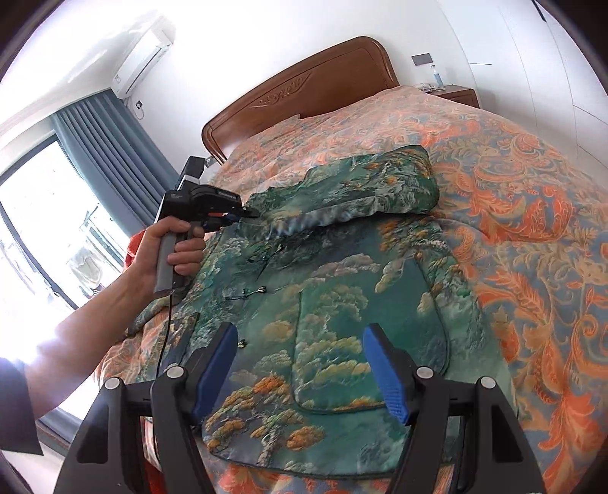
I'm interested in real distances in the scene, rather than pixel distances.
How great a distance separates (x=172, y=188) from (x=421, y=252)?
2728 millimetres

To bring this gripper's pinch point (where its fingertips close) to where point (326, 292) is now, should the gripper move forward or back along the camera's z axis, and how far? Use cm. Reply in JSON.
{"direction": "forward", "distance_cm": 12.1}

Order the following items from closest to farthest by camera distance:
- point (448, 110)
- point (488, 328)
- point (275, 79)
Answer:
point (488, 328) < point (448, 110) < point (275, 79)

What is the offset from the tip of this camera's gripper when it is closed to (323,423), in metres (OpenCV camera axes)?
(0.017, 0.089, 0.022)

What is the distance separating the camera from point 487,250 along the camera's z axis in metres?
0.201

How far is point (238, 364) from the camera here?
0.238 meters

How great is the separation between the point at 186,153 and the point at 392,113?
7.537 feet

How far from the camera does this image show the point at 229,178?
4.945 ft

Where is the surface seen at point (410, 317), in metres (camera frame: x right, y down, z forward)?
(0.094, 0.047, 0.179)

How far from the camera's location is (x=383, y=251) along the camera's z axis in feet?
0.846

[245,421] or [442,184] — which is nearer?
[245,421]

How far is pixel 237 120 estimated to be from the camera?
179.1cm

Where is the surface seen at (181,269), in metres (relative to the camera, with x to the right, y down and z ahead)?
(-0.149, 0.009, 0.267)

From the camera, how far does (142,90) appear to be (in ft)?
5.210

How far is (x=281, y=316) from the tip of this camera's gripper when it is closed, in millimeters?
139

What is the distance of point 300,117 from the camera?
1.617m

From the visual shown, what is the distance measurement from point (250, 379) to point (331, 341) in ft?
0.310

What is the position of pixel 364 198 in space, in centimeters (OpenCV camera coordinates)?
(8.7, -8.6, 30.2)

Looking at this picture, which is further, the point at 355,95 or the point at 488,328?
the point at 355,95

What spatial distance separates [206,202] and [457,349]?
0.328 metres

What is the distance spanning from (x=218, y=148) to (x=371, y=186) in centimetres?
217.1

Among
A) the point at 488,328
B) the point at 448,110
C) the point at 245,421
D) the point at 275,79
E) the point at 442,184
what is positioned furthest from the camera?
the point at 275,79

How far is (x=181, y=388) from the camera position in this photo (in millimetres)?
67

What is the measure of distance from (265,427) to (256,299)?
0.591 feet

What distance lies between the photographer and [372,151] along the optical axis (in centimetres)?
51.7

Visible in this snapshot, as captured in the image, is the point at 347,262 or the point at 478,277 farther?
the point at 347,262

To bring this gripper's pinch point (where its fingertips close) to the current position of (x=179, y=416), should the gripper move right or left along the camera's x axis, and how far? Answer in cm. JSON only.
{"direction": "left", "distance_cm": 3.8}
